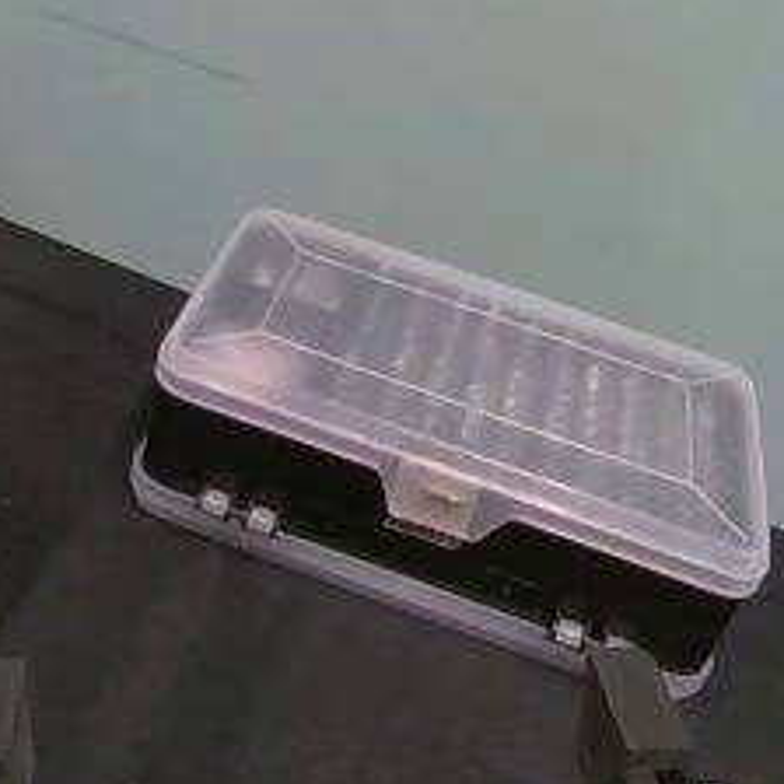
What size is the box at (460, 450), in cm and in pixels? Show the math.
Physical size ≈ 15.3 cm
Edges: (161, 349), (767, 555)
Size in pixels = √((767 - 161)² + (555 - 349)²) = 640 px
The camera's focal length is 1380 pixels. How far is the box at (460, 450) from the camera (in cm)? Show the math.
Distance from the camera = focal length × physical size / size in pixels = 1380 × 15.3 / 640 = 33.0 cm
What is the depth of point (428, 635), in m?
0.343
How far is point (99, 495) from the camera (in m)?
0.363
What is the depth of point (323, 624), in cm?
34.0
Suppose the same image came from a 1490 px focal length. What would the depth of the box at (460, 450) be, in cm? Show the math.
Distance from the camera = focal length × physical size / size in pixels = 1490 × 15.3 / 640 = 35.6 cm
